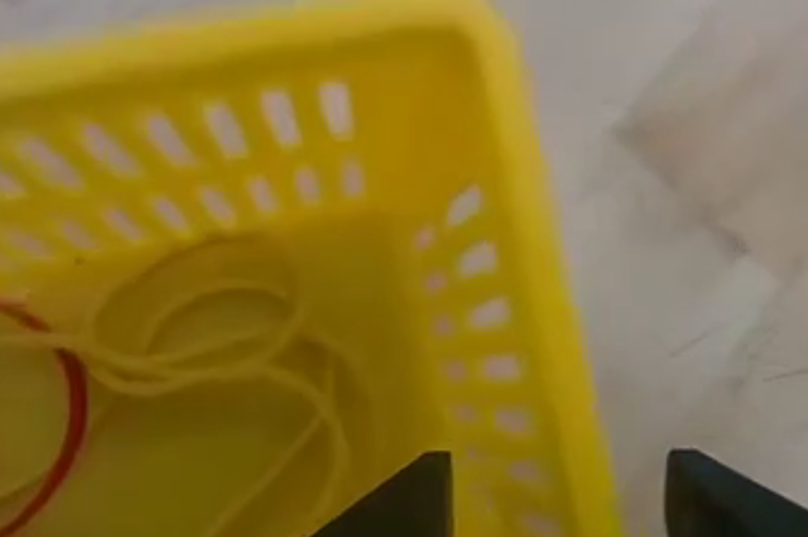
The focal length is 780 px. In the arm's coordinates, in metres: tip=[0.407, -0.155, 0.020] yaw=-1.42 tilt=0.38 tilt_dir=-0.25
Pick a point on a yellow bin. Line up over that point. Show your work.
Yellow bin: at (511, 384)
Spot straight below the gripper: (565, 478)
Error right in the picture ~ -0.007 m
Error up in the picture ~ 0.013 m
Picture right, in the arm's axes = (cos(yaw), sin(yaw)) = (cos(-1.42), sin(-1.42)) = (0.150, -0.989)
Picture up, in the arm's axes = (-sin(yaw), cos(yaw)) = (0.989, 0.150)
Move = error right * picture right + error up * picture up = -0.007 * (0.150, -0.989) + 0.013 * (0.989, 0.150) = (0.012, 0.009) m
Goal = tip + move = (0.407, -0.155) + (0.012, 0.009) = (0.419, -0.146) m
Length of the move = sqrt(0.012**2 + 0.009**2) = 0.015 m
Lined up to begin with (within 0.02 m)? 0.015 < 0.02, so yes
